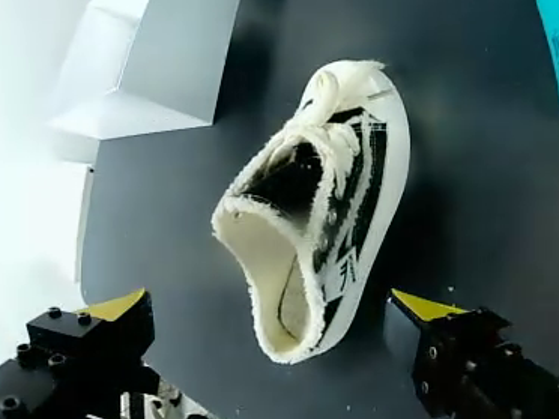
1. Give me the depth of the spot at pixel (328, 406).
Roughly 26.4 cm.
2. what depth is the spot at pixel (155, 182) at
Roughly 45.6 cm.
3. i need the depth for the spot at pixel (407, 320)
Roughly 9.3 cm.
4. Please report the distance between the lens and the spot at pixel (410, 188).
Roughly 24.6 cm.
5. Work out how far the spot at pixel (341, 54) is from the spot at pixel (155, 182).
Roughly 32.3 cm.
6. Taking depth into account, what's the distance between the spot at pixel (377, 129) and the spot at pixel (328, 406)?
Roughly 25.5 cm.
7. Give the 3D distance separating the spot at pixel (400, 407) and the spot at pixel (407, 320).
Roughly 20.4 cm.
